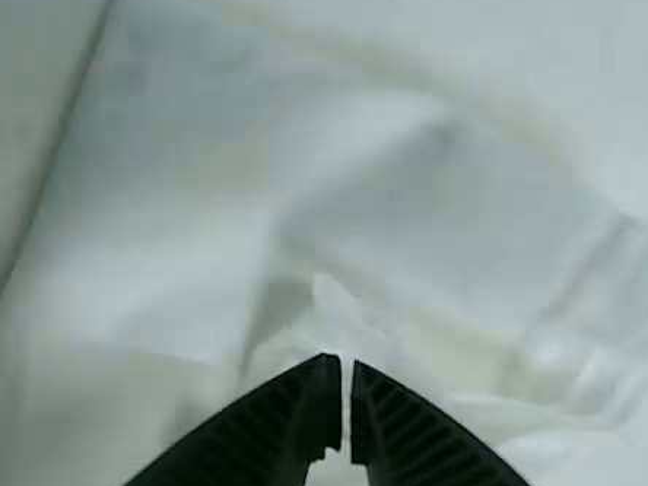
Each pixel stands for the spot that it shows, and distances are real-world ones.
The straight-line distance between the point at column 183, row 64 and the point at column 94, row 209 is 49 mm.
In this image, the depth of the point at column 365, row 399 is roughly 118 mm.
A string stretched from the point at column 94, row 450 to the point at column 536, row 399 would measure 138 mm.
